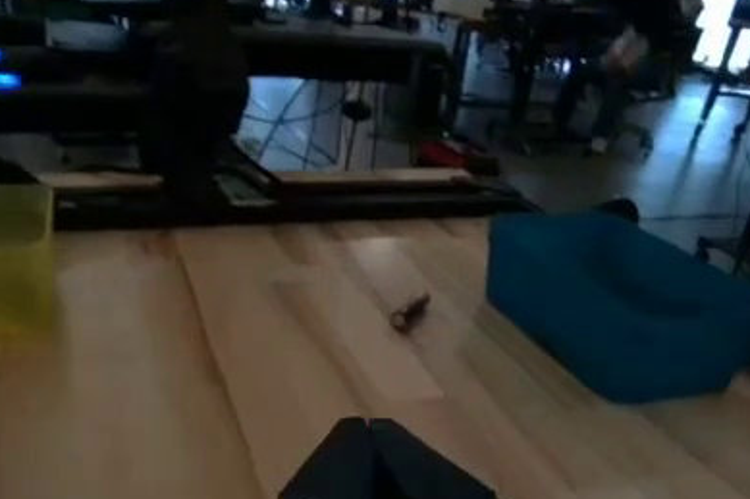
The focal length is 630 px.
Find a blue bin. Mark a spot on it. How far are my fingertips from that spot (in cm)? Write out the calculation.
Where the fingertips would meet: at (364, 442), depth ≈ 10.9 cm
Blue bin: at (652, 324), depth ≈ 36.8 cm
Ahead = object depth - fingertip depth = 36.8 - 10.9 = 25.9 cm
Right of the fingertips ≈ 19.6 cm
Down from the fingertips ≈ -2.5 cm
Total distance = √(ahead² + right² + down²) = √(25.9² + 19.6² + (-2.5)²) = 32.6 cm
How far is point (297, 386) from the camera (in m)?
0.395
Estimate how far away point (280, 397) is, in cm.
38.3
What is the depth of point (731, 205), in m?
3.807
